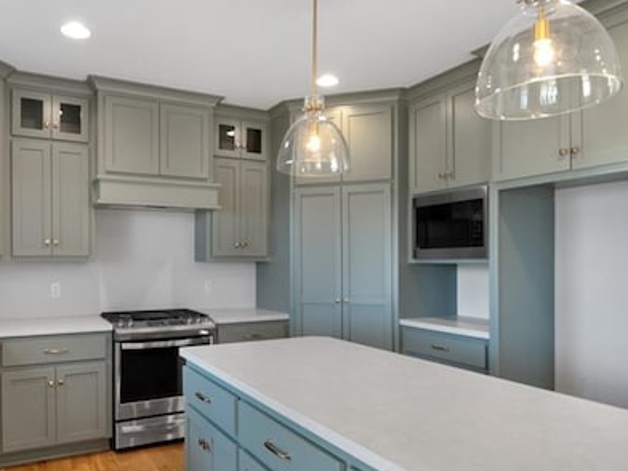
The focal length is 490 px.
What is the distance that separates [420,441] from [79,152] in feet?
10.4

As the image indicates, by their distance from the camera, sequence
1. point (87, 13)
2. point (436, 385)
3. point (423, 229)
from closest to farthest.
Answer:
point (436, 385) < point (87, 13) < point (423, 229)

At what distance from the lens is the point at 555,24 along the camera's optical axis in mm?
1386

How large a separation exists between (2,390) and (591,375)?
11.8 ft

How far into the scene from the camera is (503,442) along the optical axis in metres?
1.20

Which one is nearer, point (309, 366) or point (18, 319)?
point (309, 366)

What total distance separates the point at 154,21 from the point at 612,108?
231cm

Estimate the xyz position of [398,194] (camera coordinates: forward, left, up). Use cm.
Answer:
(386, -62, 30)

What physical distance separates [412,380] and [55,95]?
3.08 meters

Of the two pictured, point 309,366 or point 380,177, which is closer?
point 309,366

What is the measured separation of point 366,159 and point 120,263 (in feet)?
6.99

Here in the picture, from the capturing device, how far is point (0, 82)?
303 cm

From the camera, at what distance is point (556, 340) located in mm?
3335

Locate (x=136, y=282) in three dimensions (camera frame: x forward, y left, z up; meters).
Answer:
(3.90, 1.48, -0.39)

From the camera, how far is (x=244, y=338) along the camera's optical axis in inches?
147

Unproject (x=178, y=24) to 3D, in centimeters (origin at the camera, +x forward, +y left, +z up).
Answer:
(261, 73, 112)

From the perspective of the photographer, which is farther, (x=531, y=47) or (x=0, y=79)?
(x=0, y=79)

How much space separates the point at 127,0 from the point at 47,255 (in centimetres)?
185

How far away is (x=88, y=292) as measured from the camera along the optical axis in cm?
370

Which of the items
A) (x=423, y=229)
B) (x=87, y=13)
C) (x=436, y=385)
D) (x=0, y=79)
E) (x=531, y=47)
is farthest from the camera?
(x=423, y=229)

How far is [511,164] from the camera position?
3.06 meters

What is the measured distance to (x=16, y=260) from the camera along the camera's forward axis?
10.4 feet

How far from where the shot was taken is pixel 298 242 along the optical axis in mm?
3961
